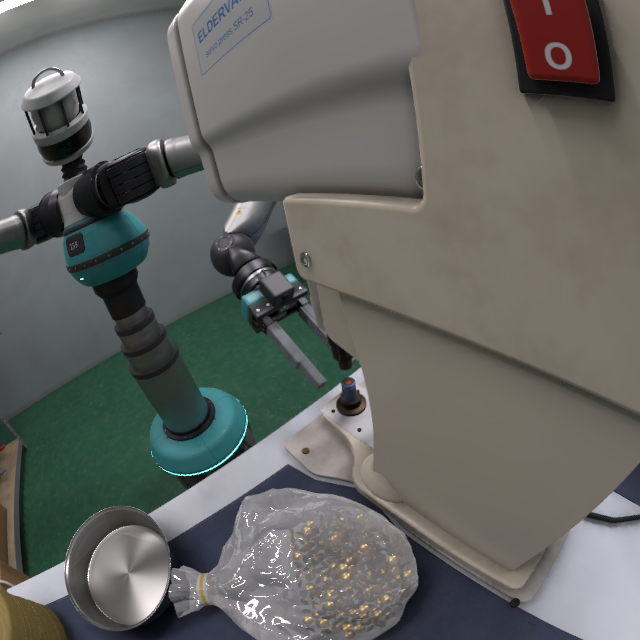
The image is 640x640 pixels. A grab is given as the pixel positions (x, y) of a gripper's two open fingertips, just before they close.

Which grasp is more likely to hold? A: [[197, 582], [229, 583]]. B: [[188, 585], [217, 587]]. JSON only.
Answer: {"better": "A", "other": "blocked"}

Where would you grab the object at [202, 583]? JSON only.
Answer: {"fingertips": [[195, 596], [230, 601]]}

